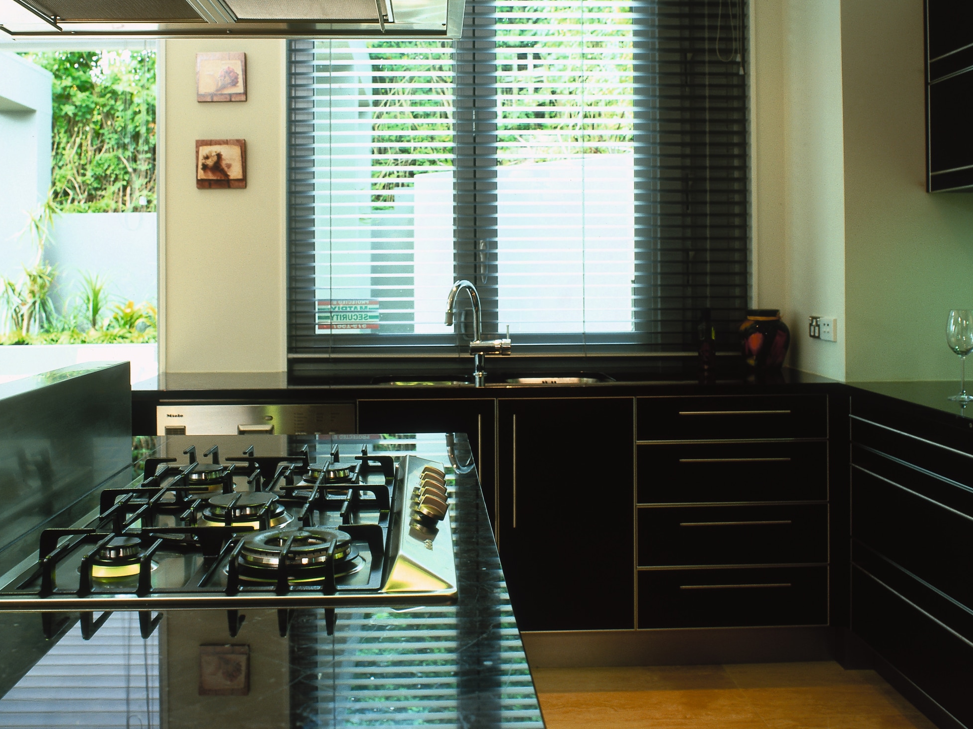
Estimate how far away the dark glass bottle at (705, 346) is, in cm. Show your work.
Endpoints: (706, 309), (707, 383)
Real span ≈ 27.8 cm
Apparent span = √((707 - 706)² + (383 - 309)²) = 74 px
Focal length ≈ 870 px
Distance = focal length × real span / apparent span = 870 × 27.8 / 74 = 326.8 cm
